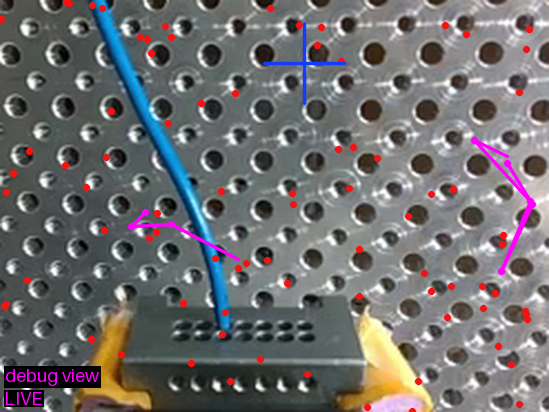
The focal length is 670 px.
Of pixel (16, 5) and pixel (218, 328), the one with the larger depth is pixel (16, 5).
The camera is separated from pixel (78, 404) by 4.5 inches.
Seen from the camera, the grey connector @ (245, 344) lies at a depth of 4.6 inches.
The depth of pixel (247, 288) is 11.0 inches.
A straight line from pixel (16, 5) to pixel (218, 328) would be 7.5 inches long.
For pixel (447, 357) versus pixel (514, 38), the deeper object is pixel (447, 357).
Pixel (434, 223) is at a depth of 10.4 inches.
